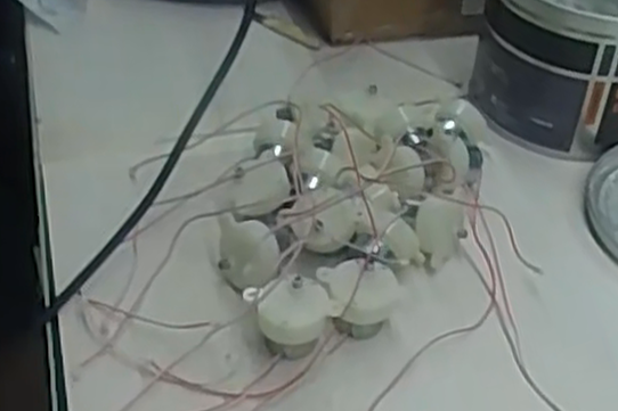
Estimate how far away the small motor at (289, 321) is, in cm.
40.2
